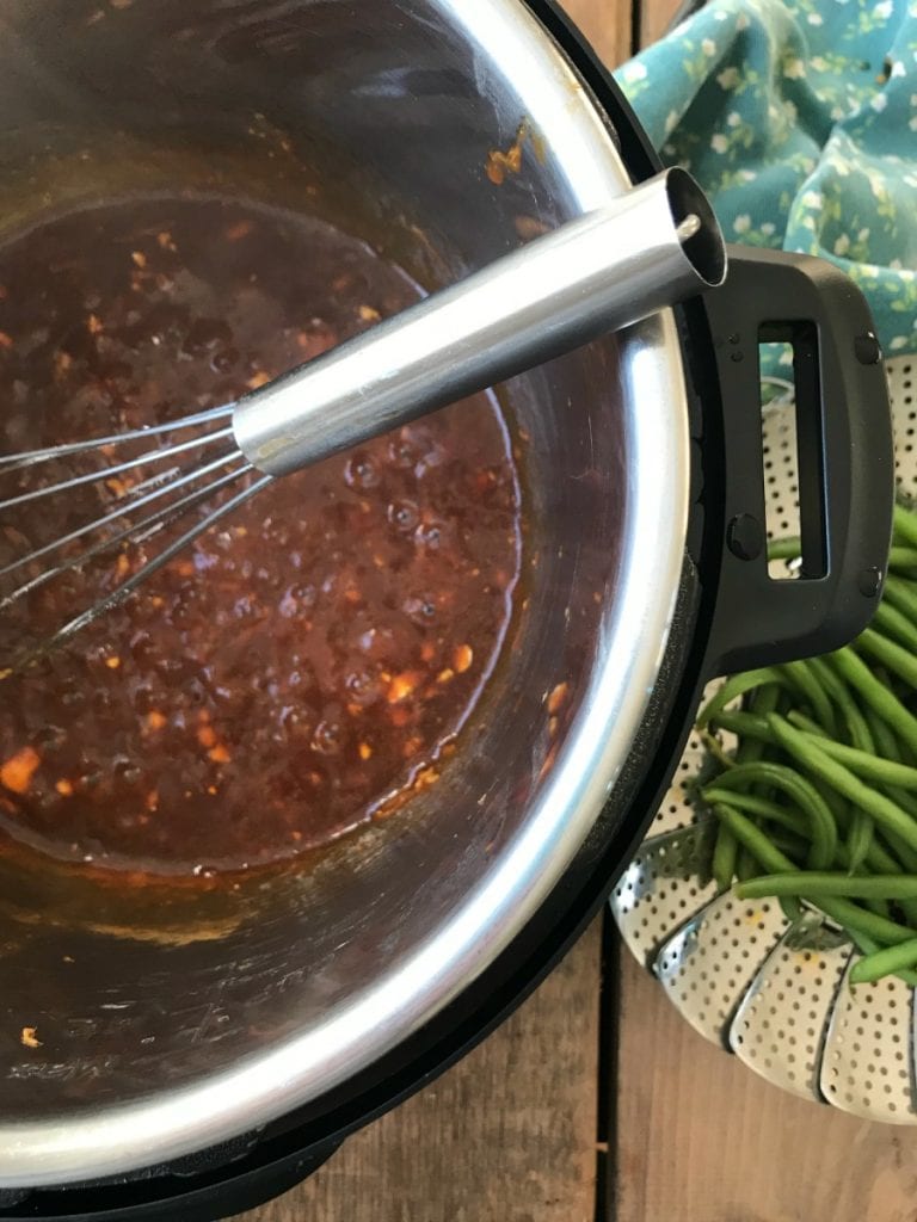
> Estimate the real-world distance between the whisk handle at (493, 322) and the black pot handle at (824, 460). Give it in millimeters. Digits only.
92
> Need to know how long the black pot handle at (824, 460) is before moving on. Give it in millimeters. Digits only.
82
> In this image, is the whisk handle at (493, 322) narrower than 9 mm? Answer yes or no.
No
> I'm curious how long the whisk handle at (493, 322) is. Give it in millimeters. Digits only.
93
